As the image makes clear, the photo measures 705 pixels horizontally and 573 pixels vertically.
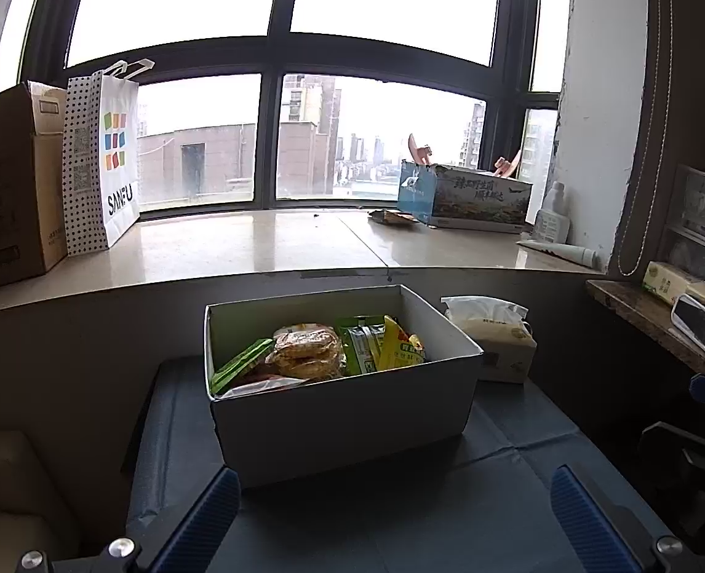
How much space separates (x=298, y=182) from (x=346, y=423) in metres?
0.889

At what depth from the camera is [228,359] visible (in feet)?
1.647

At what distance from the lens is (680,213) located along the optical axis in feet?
2.260

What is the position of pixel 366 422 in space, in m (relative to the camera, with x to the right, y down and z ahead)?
(0.013, 0.138, 0.367)

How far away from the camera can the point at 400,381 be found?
363 millimetres

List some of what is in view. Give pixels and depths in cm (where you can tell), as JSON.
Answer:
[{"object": "SANFU paper bag", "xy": [104, 158], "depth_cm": 67.6}, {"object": "cardboard carton", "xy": [5, 189]}, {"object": "yellow pack", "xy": [402, 349], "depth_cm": 43.8}, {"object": "white open box", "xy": [344, 417], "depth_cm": 35.5}, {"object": "tissue pack", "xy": [497, 343], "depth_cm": 52.1}, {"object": "printed box", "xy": [467, 195], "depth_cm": 93.6}]

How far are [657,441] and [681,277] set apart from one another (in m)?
0.791

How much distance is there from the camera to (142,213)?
0.988 metres

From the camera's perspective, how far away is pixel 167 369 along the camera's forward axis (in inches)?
21.31

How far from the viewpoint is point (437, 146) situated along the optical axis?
116.2 centimetres

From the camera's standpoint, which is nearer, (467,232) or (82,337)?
(82,337)

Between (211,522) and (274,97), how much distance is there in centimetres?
108.5

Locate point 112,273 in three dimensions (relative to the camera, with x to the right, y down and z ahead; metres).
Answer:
(-0.420, -0.043, 0.567)

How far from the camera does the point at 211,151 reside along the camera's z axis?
1006 mm

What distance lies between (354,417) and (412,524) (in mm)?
124

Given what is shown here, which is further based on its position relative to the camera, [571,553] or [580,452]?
[580,452]

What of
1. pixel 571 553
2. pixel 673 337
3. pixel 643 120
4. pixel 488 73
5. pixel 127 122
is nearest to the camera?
pixel 571 553

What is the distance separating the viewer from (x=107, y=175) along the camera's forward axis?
712 millimetres
